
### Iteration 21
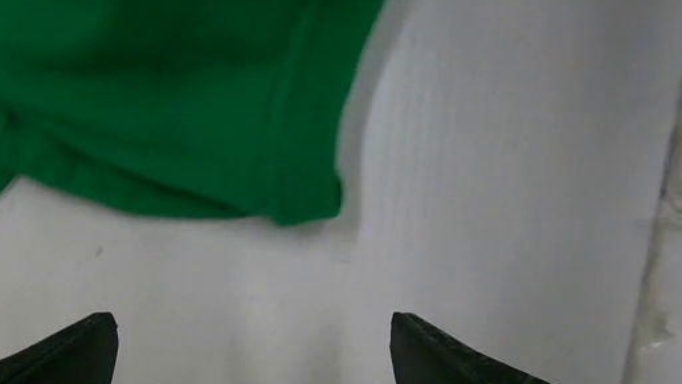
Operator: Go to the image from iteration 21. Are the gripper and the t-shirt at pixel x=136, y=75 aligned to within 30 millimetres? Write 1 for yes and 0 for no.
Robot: 0

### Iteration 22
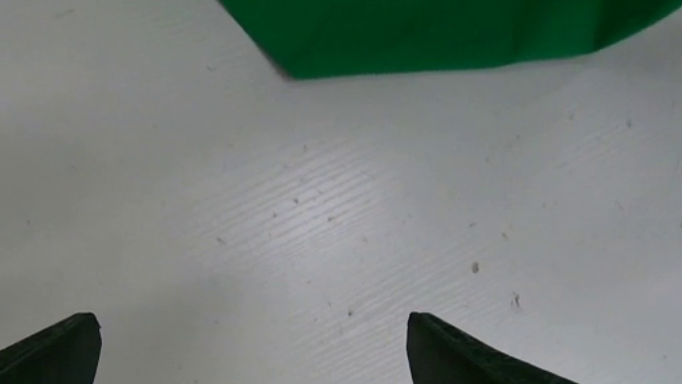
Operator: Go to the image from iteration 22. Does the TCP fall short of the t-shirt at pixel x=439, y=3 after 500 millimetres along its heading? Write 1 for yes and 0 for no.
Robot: 0
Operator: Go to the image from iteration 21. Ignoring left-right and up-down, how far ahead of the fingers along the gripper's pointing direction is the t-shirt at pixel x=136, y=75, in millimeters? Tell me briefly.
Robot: I'd say 93 millimetres.
